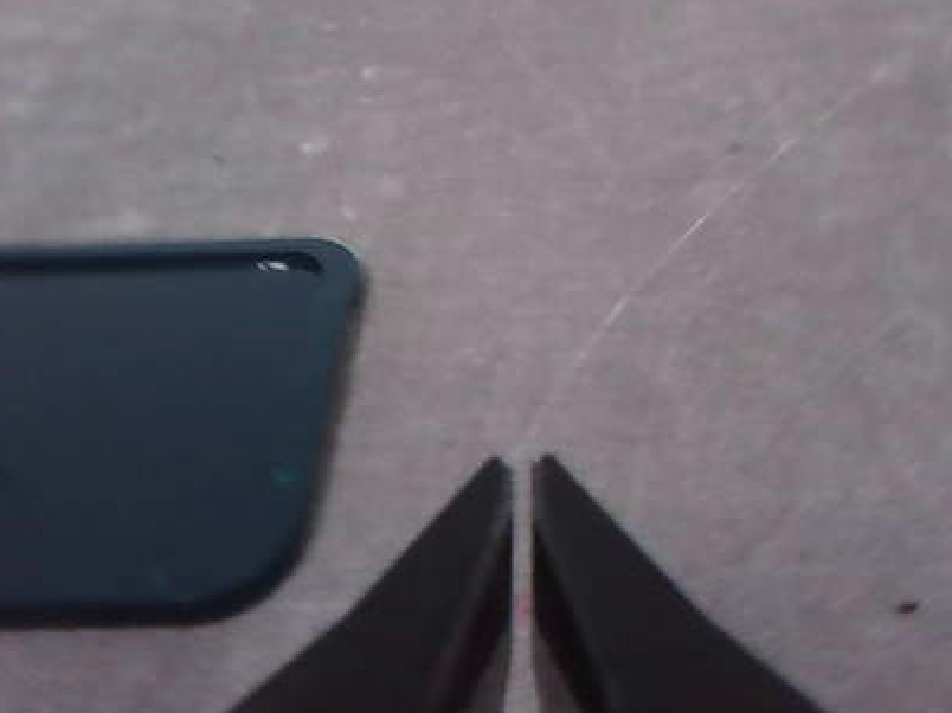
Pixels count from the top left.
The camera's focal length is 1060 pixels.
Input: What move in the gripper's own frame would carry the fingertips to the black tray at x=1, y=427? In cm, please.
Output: left 15.2 cm; down 9.6 cm; forward 16.9 cm
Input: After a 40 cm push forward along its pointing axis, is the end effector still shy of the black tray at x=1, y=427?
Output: no
